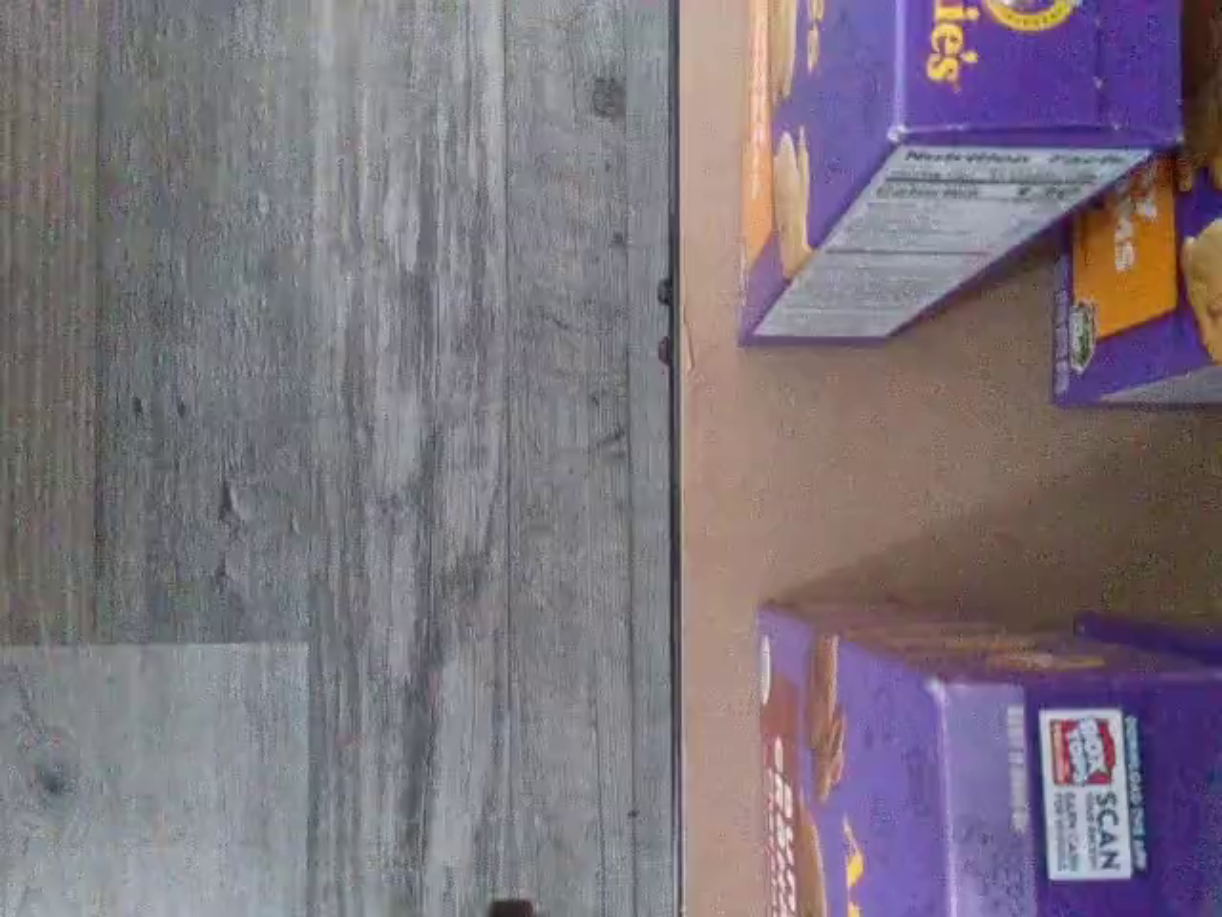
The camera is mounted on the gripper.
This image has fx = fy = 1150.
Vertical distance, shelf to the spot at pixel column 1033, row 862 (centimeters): 20.4
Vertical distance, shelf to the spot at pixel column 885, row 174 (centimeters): 18.4
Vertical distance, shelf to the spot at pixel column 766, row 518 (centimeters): 0.0
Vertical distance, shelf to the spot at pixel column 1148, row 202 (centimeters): 7.0
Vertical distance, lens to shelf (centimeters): 38.0
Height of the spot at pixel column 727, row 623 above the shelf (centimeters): 0.0
